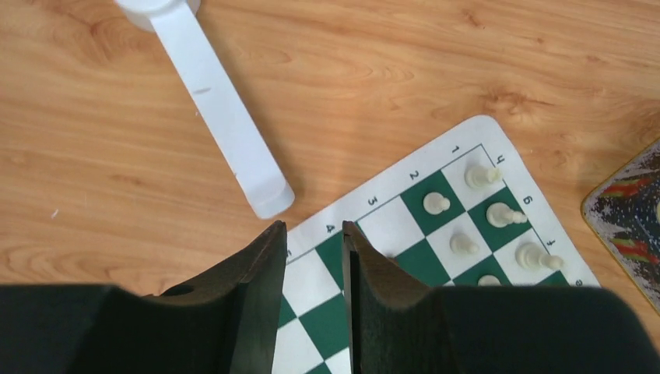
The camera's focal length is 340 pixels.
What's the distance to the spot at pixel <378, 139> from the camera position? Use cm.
~25.5 cm

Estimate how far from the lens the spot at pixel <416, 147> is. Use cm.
~25.5 cm

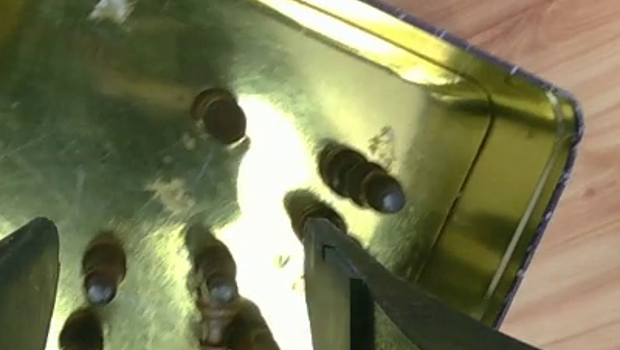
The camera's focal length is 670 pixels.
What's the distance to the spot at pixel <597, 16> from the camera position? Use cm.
~24.7 cm

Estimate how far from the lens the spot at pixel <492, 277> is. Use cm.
~21.1 cm

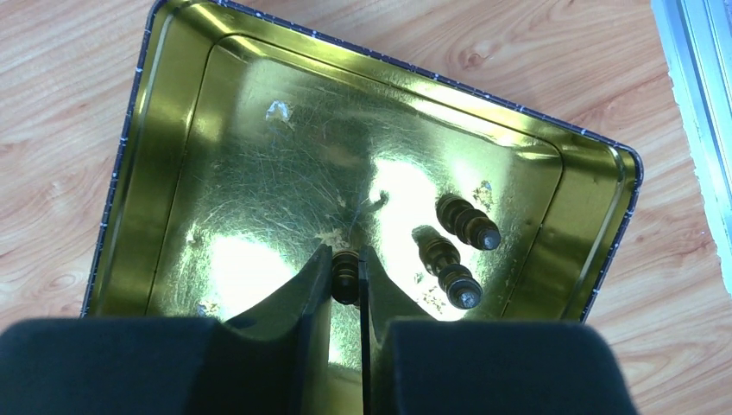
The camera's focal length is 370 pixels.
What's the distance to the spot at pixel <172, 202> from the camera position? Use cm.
~17.1 cm

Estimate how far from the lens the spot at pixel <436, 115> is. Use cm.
~16.8 cm

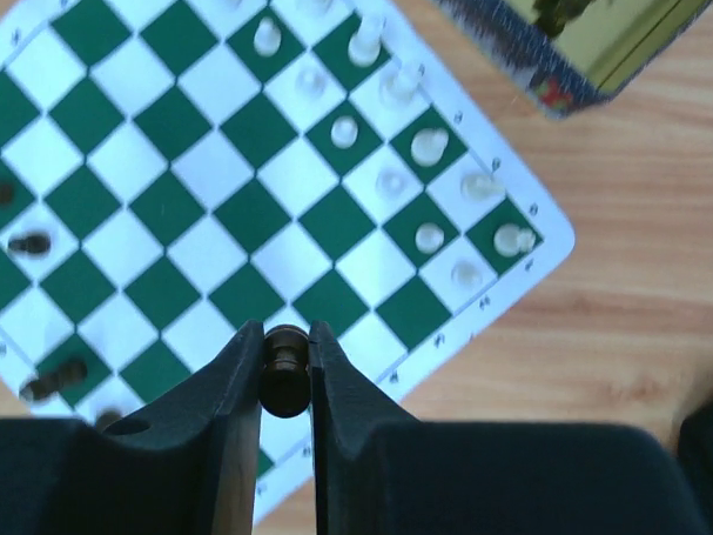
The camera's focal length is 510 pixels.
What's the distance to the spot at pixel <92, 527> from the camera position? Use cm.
~3.6 cm

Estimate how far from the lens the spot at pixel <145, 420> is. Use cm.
~7.4 cm

